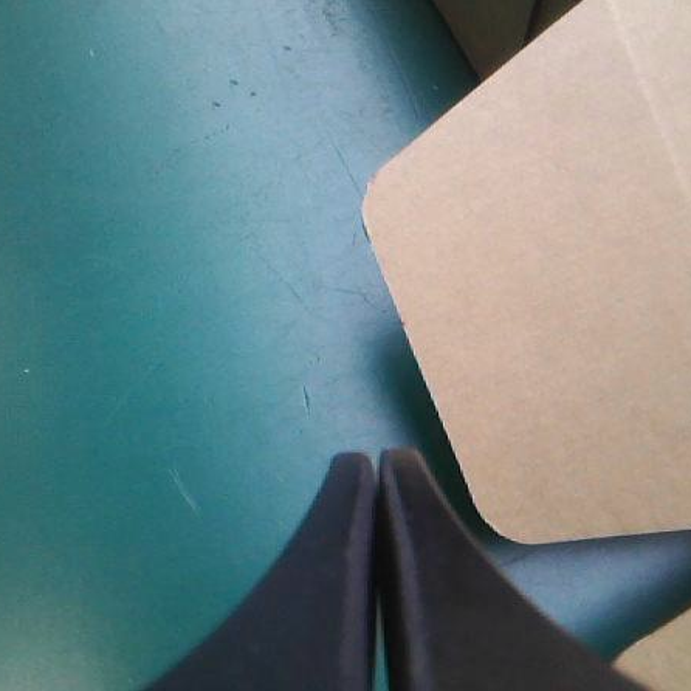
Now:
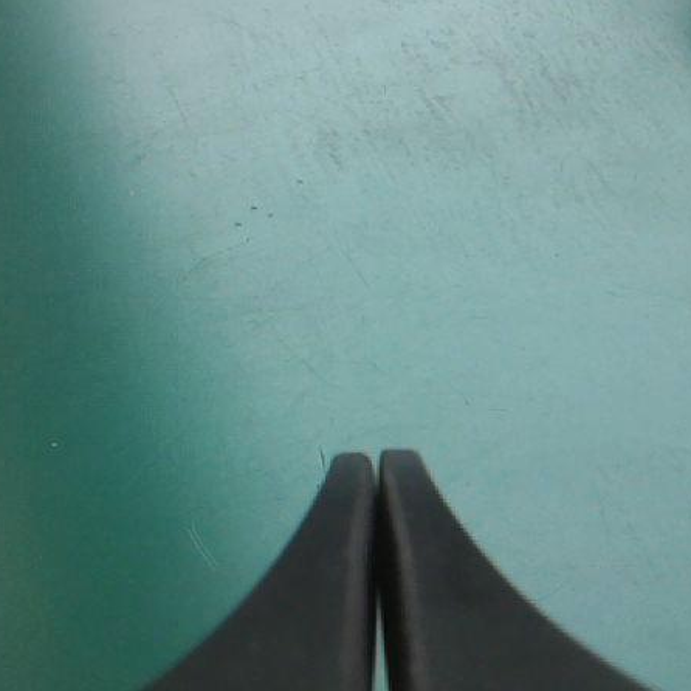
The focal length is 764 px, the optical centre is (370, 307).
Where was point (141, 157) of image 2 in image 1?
[100, 1]
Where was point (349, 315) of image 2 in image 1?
[340, 231]
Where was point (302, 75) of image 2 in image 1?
out of view
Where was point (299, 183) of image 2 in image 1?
[287, 51]
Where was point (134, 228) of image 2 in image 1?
[96, 103]
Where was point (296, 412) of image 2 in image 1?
[281, 347]
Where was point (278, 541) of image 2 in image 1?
[261, 488]
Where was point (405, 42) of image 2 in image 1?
out of view
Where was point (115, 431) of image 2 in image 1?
[90, 358]
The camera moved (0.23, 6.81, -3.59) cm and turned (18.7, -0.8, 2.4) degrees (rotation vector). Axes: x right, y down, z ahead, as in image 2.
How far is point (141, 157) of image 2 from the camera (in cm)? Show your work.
In image 1: (100, 1)
Lens distortion: small
Corrected for the turn = (100, 1) rotated by (-18.7, 0.8, -2.4) degrees = (123, 276)
Shift in y = 276 - 157 = 119 px
Pixels from centre = 276 - 307 = -31 px
Depth = (focal length × move down - pixels from centre × move ahead) / shift = (764 × 6.81 - (-31) × (-3.59)) / 119 = (5202.84 - 111.29) / 119 = 5091.55 / 119 = 42.8 cm
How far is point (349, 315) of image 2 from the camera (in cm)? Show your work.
In image 1: (340, 231)
Lens distortion: small
Corrected for the turn = (340, 231) rotated by (-18.7, 0.8, -2.4) degrees = (352, 485)
Shift in y = 485 - 315 = 170 px
Pixels from centre = 485 - 307 = 178 px
Depth = (focal length × move down - pixels from centre × move ahead) / shift = (764 × 6.81 - 178 × (-3.59)) / 170 = (5202.84 - (-639.02)) / 170 = 5841.86 / 170 = 34.4 cm
